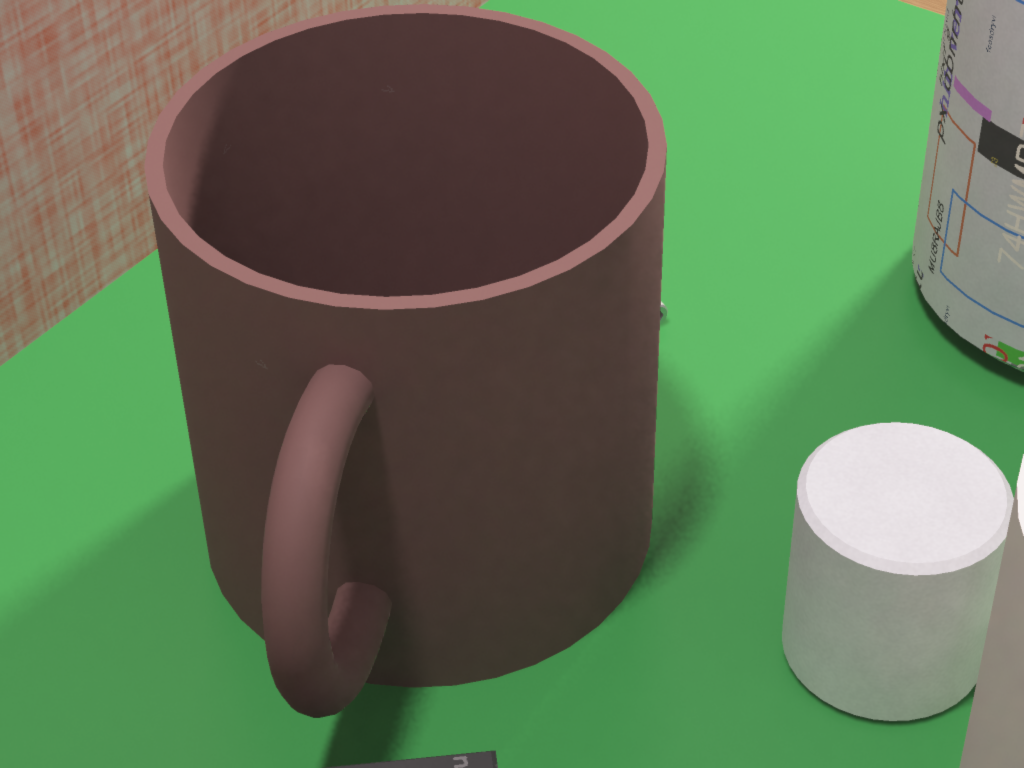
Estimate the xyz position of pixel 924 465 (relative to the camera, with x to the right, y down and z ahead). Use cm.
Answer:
(7.0, 1.4, 35.3)

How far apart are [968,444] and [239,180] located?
13.8 cm

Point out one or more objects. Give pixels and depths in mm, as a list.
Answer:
- cylinder (893, 569): 337 mm

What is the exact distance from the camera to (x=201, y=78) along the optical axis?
35.9 centimetres

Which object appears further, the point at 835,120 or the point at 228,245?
the point at 835,120

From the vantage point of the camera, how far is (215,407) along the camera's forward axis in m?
0.34

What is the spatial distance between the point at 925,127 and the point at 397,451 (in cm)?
21.4

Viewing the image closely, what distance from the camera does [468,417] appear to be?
1.077 ft

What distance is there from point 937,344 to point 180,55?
0.565ft

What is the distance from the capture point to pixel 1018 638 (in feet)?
0.84

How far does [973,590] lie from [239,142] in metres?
0.15

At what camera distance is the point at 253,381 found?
331mm

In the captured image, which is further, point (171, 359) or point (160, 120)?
point (171, 359)

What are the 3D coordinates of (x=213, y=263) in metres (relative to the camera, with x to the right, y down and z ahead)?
(-0.046, -0.019, 0.321)

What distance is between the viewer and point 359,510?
0.34 meters

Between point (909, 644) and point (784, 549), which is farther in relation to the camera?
point (784, 549)

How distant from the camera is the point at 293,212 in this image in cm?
39.3

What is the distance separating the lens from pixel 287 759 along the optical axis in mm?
359
